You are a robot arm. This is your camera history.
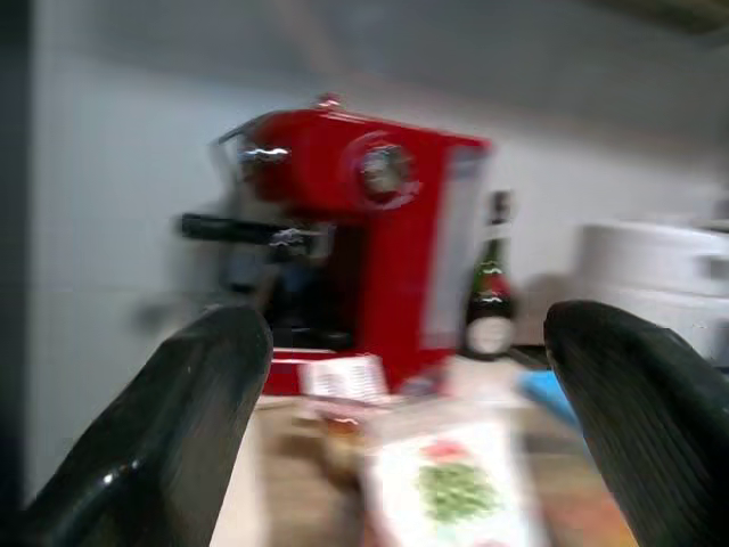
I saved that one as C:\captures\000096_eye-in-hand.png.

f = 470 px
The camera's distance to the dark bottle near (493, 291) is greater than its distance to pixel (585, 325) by 55.8 cm.
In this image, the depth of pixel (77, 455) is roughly 5.5 cm.
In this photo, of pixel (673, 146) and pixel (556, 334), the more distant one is pixel (673, 146).
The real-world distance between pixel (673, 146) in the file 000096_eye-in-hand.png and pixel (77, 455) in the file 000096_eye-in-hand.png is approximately 106.5 cm.
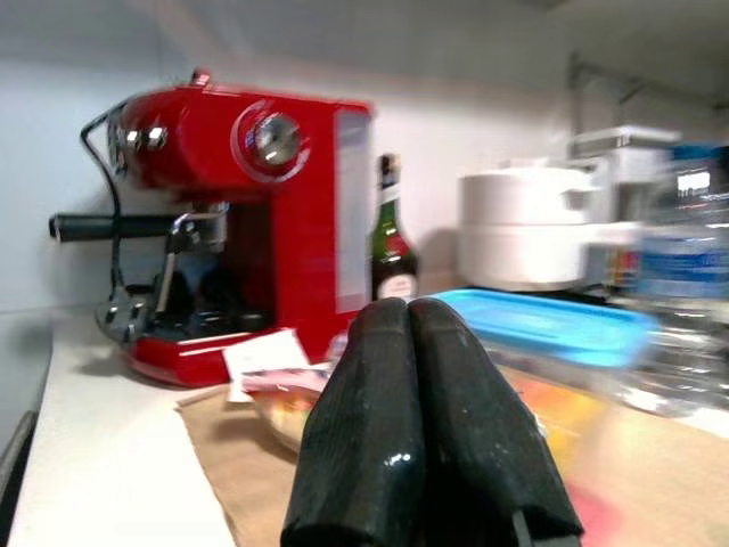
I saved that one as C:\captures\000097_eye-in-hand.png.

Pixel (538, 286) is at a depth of 64.0 cm.
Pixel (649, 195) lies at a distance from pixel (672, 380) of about 14.9 cm.
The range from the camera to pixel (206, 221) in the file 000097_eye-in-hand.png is 44.6 cm.
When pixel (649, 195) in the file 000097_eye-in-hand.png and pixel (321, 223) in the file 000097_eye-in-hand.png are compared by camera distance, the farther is pixel (321, 223) in the file 000097_eye-in-hand.png.
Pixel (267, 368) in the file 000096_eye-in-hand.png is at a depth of 10.0 cm.
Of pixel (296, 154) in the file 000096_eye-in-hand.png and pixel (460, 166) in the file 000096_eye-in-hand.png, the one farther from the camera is pixel (460, 166) in the file 000096_eye-in-hand.png.
